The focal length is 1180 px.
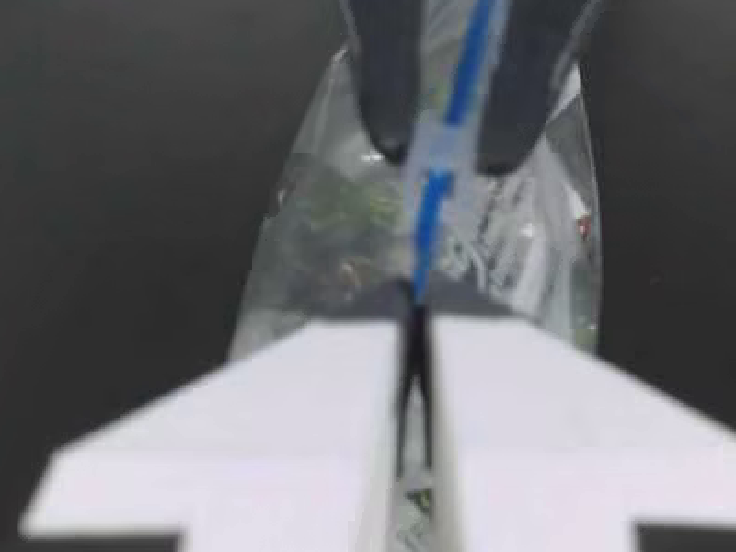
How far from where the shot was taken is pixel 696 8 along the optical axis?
0.39 m

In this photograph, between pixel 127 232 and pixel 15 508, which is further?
pixel 127 232

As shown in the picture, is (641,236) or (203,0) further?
(203,0)

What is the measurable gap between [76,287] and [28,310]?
0.044 feet

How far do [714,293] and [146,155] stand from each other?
0.543 ft

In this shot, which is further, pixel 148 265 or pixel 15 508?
pixel 148 265

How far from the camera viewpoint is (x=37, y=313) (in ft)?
1.01

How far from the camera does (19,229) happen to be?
32.6cm

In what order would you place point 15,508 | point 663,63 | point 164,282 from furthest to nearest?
point 663,63, point 164,282, point 15,508

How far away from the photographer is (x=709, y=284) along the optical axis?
31.3 cm

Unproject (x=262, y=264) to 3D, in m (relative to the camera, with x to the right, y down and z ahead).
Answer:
(-0.027, -0.003, 0.301)

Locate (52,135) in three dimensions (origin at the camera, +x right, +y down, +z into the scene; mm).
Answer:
(-93, -42, 350)

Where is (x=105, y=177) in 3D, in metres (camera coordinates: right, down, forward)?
(-0.075, -0.028, 0.339)

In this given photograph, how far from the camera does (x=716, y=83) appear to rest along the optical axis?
14.36 inches

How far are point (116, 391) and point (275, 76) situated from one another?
12.2 centimetres

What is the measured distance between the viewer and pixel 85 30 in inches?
14.98

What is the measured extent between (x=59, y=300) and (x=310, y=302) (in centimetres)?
7.2

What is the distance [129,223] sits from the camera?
32.7 cm

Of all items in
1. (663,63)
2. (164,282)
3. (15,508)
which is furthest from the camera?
(663,63)

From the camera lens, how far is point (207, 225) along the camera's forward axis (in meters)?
0.33

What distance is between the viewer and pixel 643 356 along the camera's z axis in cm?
29.8

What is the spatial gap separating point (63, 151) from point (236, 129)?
0.166ft

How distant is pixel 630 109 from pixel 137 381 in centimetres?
17.0
